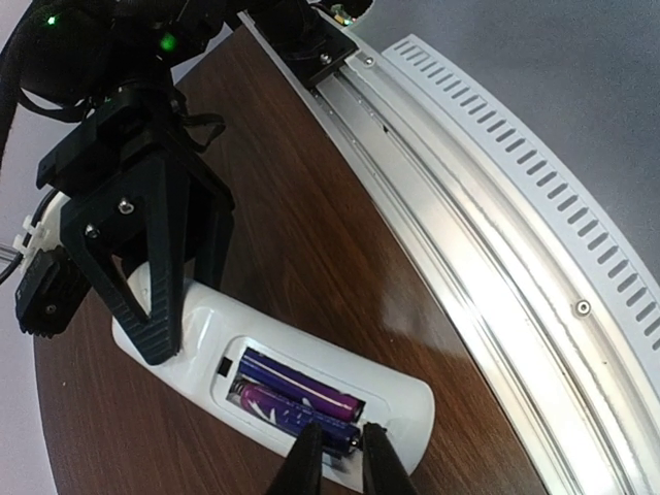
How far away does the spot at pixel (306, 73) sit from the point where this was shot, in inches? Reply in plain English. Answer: Along the camera's viewing axis, the spot at pixel (306, 73) is 12.6 in out.
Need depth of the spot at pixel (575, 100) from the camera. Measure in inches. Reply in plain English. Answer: The distance from the camera to the spot at pixel (575, 100) is 8.0 in.
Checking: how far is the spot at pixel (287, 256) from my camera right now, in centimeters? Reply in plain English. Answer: From the viewpoint of this photo, the spot at pixel (287, 256) is 28.0 cm away.
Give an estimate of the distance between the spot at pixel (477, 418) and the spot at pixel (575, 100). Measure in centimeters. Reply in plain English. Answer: The distance separating the spot at pixel (477, 418) and the spot at pixel (575, 100) is roughly 23.9 cm.
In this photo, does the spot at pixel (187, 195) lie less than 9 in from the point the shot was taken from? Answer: yes
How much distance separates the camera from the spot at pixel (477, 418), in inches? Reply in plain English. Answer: The depth of the spot at pixel (477, 418) is 7.4 in.
